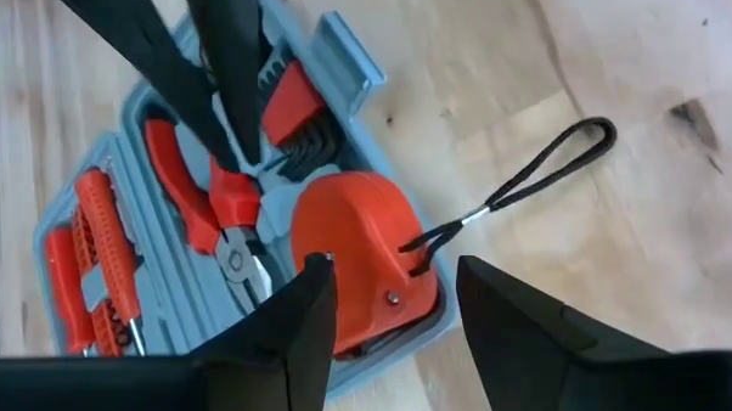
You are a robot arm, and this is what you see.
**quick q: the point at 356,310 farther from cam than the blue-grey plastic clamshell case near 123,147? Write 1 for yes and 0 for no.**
0

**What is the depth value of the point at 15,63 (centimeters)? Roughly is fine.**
Roughly 39 cm.

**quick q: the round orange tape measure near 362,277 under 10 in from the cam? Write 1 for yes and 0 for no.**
1

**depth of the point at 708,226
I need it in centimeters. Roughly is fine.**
11 cm.

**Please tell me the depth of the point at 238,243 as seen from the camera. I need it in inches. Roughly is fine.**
The point at 238,243 sits about 7 in away.

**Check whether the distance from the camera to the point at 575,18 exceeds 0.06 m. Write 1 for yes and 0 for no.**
1

